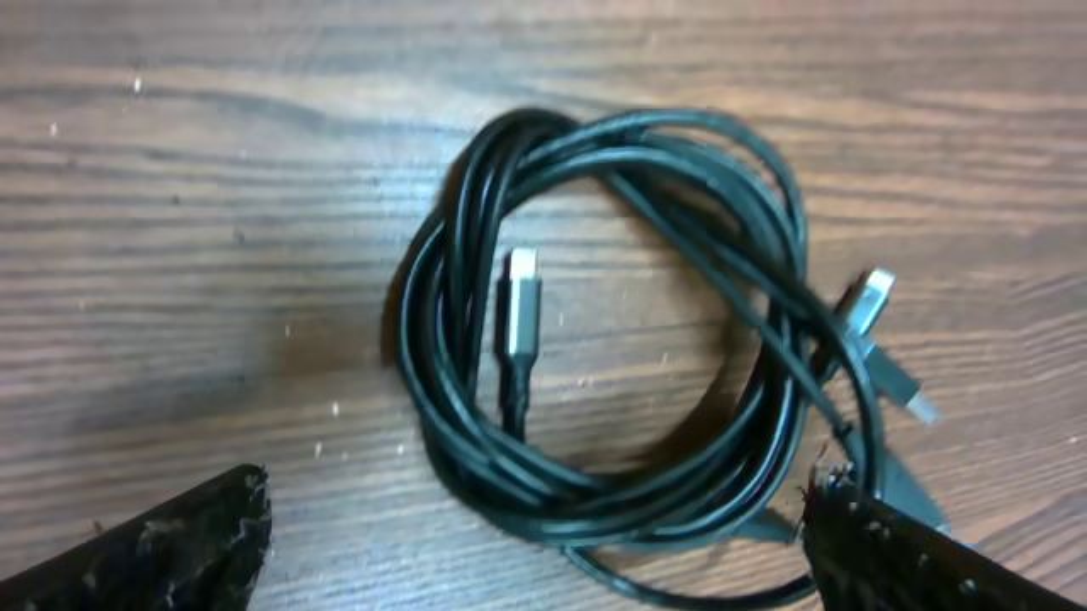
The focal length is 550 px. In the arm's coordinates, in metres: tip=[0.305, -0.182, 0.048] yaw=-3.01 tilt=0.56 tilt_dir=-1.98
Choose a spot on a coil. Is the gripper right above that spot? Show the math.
Coil: at (613, 367)
Going straight down, the gripper lands at: (488, 447)
Error right in the picture: about 0.041 m
Error up in the picture: about 0.017 m
Picture right, in the arm's axes = (cos(yaw), sin(yaw)) = (cos(-3.01), sin(-3.01)) = (-0.991, -0.131)
Picture up, in the arm's axes = (-sin(yaw), cos(yaw)) = (0.131, -0.991)
Move = error right * picture right + error up * picture up = 0.041 * (-0.991, -0.131) + 0.017 * (0.131, -0.991) = (-0.038, -0.022) m
Target = tip + move = (0.305, -0.182) + (-0.038, -0.022) = (0.267, -0.204) m
Distance to move = sqrt((-0.038)^2 + (-0.022)^2) = 0.044 m
Lined up (within 0.02 m)? 0.044 >= 0.02, so no
